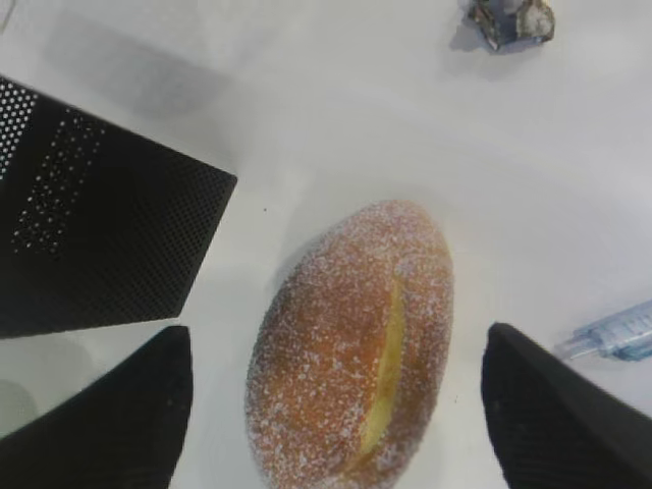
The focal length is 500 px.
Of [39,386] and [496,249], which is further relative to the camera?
[39,386]

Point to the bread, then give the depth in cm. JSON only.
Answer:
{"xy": [350, 345], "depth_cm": 14.7}

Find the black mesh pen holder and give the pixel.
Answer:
[92, 246]

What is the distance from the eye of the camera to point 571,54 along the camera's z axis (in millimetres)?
196

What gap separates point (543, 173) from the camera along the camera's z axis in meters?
0.194

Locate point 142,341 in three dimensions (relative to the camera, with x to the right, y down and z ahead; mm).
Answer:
(-87, 54, 237)

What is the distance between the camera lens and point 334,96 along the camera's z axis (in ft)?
0.730

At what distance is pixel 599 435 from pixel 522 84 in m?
0.158

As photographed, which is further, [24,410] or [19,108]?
[24,410]

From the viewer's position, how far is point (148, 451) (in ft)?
0.312

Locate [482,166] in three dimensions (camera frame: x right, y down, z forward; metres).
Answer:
(0.062, -0.024, 0.201)

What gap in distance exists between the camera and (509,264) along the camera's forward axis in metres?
0.194

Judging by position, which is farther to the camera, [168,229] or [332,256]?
[168,229]

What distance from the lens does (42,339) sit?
0.829ft

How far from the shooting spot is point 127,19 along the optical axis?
25.9 centimetres

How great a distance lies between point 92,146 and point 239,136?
0.306 feet

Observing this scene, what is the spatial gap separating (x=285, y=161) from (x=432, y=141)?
6.5cm

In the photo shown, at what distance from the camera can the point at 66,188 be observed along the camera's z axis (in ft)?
0.476

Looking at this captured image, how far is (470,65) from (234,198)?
0.117 metres
